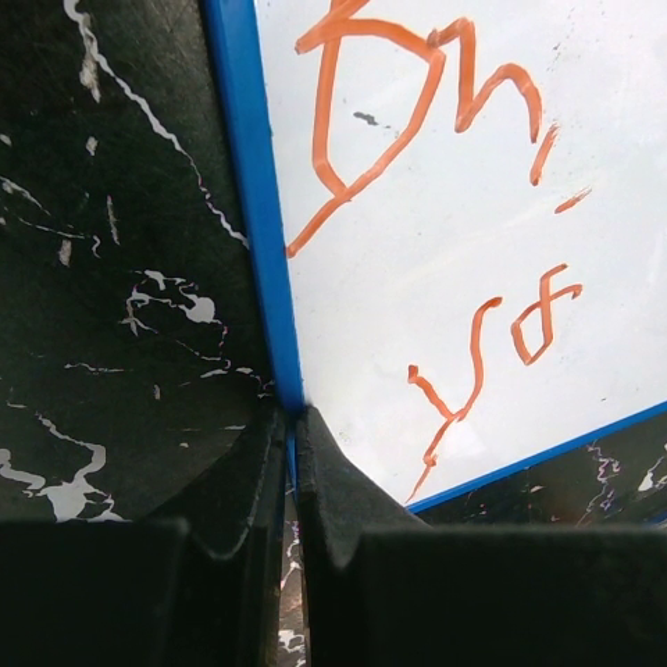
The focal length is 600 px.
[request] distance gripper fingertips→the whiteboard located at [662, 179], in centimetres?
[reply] 10.2
